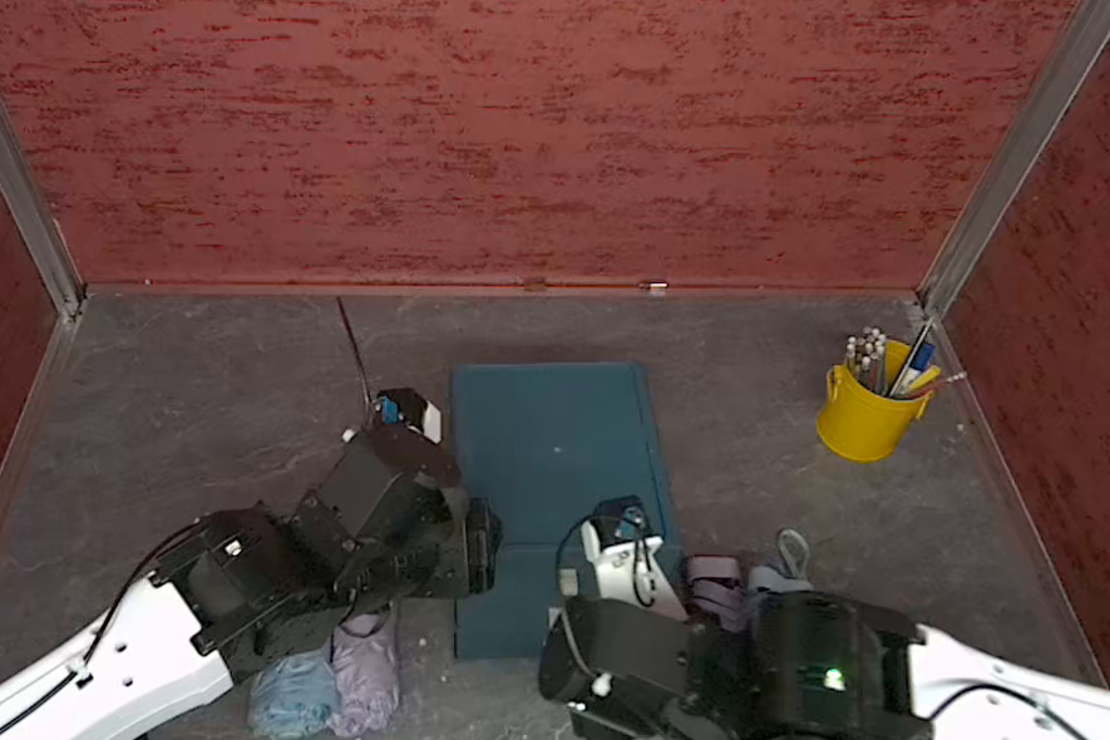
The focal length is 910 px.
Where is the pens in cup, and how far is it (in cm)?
(899, 369), 102.8 cm
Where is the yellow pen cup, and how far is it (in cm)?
(859, 424), 103.2 cm
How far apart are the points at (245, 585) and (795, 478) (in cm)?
76.3
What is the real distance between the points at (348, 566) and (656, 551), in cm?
20.6
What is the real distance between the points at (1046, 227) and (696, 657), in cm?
87.0
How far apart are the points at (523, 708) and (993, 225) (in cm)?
84.4
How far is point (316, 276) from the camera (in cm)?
126.1
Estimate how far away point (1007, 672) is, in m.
0.43
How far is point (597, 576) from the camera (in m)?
0.59
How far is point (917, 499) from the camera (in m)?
1.04
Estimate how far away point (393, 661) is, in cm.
86.8
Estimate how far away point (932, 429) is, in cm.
110.0
